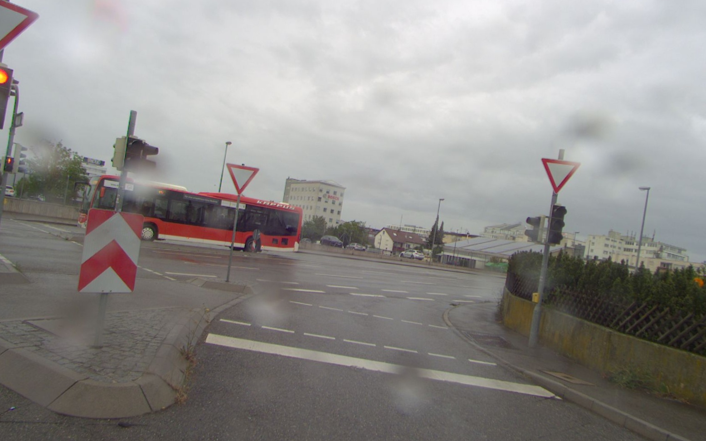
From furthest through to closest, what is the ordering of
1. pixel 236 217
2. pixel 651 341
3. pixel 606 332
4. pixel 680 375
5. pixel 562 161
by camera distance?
pixel 236 217
pixel 562 161
pixel 606 332
pixel 651 341
pixel 680 375

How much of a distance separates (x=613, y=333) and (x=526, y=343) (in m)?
2.55

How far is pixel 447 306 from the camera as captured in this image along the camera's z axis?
16842 mm

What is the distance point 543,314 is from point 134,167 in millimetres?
9237

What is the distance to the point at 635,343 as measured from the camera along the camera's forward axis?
7.43 m

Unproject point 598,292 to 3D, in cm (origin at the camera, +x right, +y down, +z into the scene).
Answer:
(493, 139, 899)

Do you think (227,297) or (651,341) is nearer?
(651,341)

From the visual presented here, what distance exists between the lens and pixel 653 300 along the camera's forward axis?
733 cm

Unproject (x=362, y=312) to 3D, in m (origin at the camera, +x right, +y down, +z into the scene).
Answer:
(0.23, 2.28, 11.39)

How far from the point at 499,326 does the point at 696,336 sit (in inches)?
243

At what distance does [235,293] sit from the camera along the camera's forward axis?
10.6 meters

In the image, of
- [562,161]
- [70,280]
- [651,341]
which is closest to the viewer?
[651,341]

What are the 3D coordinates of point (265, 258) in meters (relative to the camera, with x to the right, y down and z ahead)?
(-4.83, 2.02, 24.42)

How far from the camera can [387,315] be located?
11529mm

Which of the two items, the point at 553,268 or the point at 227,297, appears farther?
the point at 553,268

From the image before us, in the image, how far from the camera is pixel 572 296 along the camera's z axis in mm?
9533

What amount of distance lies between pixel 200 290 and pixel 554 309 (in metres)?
8.24

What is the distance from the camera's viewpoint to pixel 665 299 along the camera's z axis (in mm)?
7159

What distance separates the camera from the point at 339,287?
54.8 feet

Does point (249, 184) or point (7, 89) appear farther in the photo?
point (249, 184)

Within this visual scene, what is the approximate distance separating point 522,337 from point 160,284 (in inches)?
347

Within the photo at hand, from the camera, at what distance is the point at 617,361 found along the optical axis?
7.65 meters

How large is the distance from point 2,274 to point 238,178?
5.19 metres
